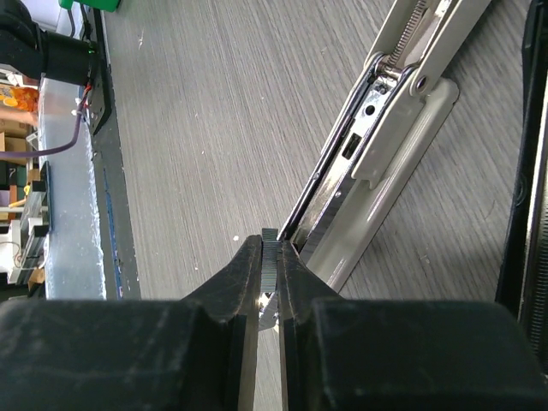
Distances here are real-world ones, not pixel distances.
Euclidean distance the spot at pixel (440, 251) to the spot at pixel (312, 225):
5.3 cm
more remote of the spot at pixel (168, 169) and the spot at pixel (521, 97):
The spot at pixel (168, 169)
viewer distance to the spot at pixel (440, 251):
13.4 cm
